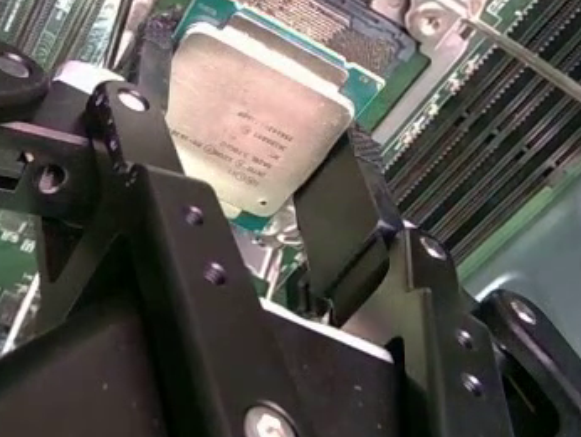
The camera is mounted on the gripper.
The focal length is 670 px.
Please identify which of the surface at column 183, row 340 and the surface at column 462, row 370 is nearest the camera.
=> Comparing how far the surface at column 183, row 340 and the surface at column 462, row 370 are from the camera, the nearer is the surface at column 183, row 340.
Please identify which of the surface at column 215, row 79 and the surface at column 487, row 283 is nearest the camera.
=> Comparing how far the surface at column 215, row 79 and the surface at column 487, row 283 are from the camera, the nearer is the surface at column 215, row 79.
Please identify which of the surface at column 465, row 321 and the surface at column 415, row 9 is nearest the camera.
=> Comparing how far the surface at column 465, row 321 and the surface at column 415, row 9 are from the camera, the nearer is the surface at column 465, row 321.
